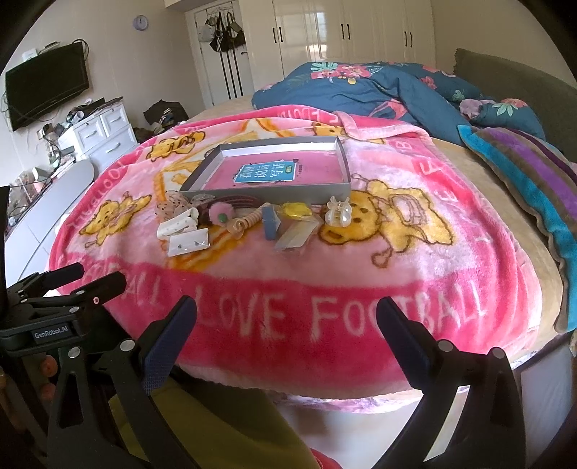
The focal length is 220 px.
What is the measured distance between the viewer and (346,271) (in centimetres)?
25.0

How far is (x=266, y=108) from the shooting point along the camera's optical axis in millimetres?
695

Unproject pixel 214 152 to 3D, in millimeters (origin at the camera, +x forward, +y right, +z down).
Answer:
(500, -180, -208)

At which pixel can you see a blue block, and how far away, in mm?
(271, 224), 286 mm

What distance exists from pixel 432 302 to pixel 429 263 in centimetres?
5.6

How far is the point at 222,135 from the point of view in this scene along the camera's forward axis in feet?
2.257

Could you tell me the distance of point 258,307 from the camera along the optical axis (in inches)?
9.15

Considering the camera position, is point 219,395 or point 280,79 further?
point 280,79

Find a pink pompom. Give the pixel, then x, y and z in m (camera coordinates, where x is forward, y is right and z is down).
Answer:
(218, 214), at (0.314, -0.100, -0.034)

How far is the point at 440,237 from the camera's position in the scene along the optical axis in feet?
0.870

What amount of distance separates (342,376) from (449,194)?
374 mm

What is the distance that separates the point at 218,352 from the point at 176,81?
3.246m

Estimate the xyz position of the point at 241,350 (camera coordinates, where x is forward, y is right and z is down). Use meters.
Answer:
(0.213, -0.049, 0.123)

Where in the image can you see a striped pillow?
[534,191]

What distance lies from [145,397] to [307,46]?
294.9 centimetres

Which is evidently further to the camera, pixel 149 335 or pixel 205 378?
pixel 205 378

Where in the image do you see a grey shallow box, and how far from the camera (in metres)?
(252, 189), 0.348 metres

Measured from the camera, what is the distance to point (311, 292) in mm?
236

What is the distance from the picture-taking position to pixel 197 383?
0.268m

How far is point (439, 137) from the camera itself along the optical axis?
546 millimetres

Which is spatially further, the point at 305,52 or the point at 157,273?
the point at 305,52
